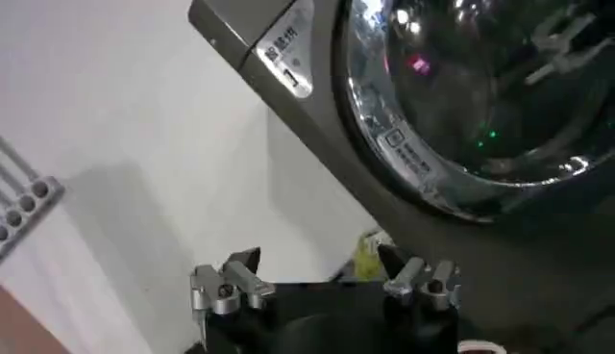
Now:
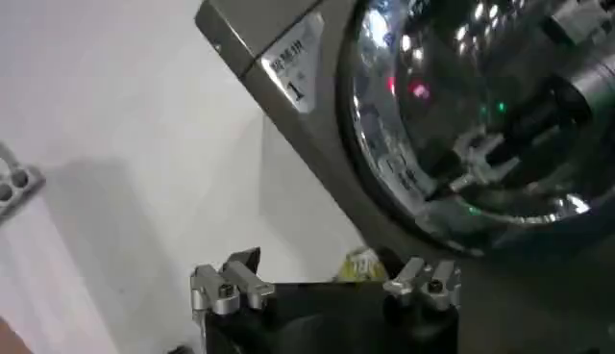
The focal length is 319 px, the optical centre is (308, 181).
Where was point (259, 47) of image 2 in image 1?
[253, 37]
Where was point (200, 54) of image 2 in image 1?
[198, 51]
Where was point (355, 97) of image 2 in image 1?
[350, 78]
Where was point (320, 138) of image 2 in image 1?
[320, 121]
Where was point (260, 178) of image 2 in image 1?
[269, 169]
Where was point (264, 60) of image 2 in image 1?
[259, 49]
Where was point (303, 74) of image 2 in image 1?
[298, 60]
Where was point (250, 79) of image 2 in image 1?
[247, 69]
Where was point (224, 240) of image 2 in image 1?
[239, 233]
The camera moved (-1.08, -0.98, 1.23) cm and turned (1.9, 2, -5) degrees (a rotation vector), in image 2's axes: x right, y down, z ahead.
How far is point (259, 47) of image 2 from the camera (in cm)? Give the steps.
In image 1: (253, 37)
Lens distortion: small
Corrected for the turn = (253, 37) rotated by (-1.9, -2, 5) degrees = (255, 44)
Disparity in x = 255 - 259 = -4 px, too small to triangulate
Depth ≈ 52.4 cm
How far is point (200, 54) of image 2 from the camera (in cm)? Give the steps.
In image 1: (198, 51)
Lens distortion: small
Corrected for the turn = (198, 51) rotated by (-1.9, -2, 5) degrees = (198, 52)
Disparity in x = 198 - 200 = -2 px, too small to triangulate
Depth ≈ 124.2 cm
